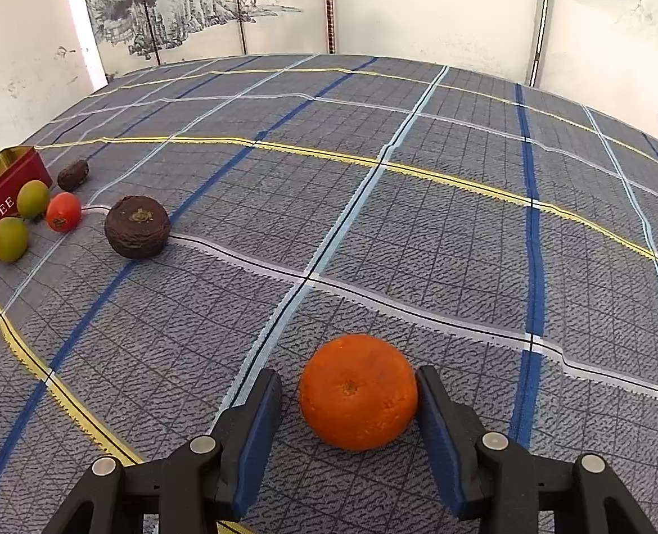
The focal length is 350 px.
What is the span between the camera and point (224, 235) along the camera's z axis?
188 millimetres

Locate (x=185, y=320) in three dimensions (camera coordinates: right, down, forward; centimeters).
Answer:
(-6.7, 2.4, 15.0)

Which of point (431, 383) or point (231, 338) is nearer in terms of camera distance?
point (431, 383)

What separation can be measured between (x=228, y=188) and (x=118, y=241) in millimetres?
82

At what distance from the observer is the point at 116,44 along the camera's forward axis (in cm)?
119.6

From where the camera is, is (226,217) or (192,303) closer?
(192,303)

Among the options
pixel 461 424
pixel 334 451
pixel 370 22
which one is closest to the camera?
pixel 461 424

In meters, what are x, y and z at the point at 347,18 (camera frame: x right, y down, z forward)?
(0.038, -0.609, 0.688)

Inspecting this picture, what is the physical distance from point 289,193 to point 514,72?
71.1cm

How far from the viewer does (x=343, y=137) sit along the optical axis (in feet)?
0.848

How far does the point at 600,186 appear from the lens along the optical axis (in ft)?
0.686

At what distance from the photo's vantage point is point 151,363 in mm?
135

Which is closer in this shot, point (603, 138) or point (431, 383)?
point (431, 383)

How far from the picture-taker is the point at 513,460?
2.42 inches

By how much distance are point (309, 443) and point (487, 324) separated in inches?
3.48

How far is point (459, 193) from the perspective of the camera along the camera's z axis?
20.1 centimetres

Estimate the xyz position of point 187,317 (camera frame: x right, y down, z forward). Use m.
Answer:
(-0.066, 0.023, 0.151)

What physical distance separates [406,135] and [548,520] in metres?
0.264

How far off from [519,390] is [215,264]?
15.3 cm

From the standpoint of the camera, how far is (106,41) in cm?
119.3

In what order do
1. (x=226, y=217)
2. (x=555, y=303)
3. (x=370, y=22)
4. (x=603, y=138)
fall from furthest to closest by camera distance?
(x=370, y=22), (x=603, y=138), (x=226, y=217), (x=555, y=303)

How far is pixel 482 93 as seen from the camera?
0.342 m

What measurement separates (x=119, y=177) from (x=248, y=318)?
0.212 m
